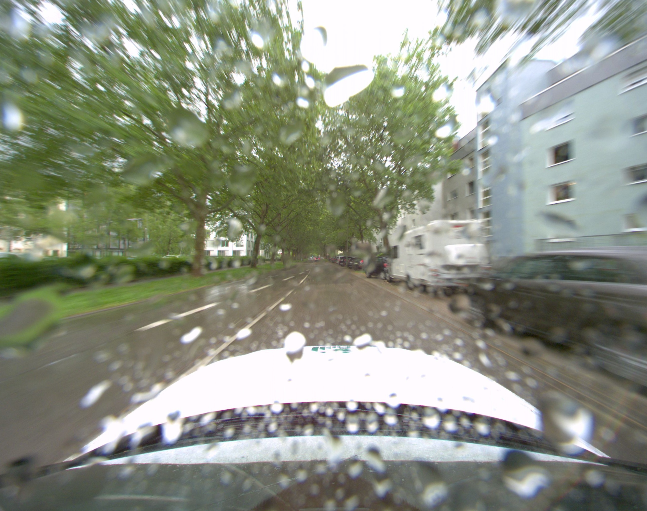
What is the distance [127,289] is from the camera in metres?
11.5

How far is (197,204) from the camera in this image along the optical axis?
17.4 meters

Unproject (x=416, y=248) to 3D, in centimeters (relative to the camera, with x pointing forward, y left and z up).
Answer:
(976, -356, 22)

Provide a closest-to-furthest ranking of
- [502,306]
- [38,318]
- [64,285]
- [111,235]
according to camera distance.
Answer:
[502,306] → [38,318] → [64,285] → [111,235]

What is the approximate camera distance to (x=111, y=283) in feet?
50.2

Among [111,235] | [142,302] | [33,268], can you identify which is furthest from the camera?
[111,235]

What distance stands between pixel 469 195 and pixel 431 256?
22008 mm

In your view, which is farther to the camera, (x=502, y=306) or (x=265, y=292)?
(x=265, y=292)

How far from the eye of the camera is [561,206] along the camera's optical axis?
1726 centimetres

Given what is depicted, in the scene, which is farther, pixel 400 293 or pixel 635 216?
pixel 635 216

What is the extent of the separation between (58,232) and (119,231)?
21.7ft

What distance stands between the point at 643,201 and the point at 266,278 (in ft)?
80.2

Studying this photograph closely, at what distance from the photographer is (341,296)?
9400mm

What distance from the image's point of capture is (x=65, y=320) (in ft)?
22.4

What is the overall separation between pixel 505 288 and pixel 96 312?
1115 centimetres

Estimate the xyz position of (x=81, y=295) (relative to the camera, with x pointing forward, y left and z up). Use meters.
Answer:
(9.69, 9.87, -1.65)

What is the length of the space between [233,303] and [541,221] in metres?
22.3

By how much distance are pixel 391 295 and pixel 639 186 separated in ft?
55.6

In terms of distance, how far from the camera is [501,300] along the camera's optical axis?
444cm

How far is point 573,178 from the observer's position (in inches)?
655

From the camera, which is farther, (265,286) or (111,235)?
(111,235)

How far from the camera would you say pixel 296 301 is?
28.4 ft

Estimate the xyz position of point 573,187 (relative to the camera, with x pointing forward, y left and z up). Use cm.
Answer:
(1661, -1685, 451)
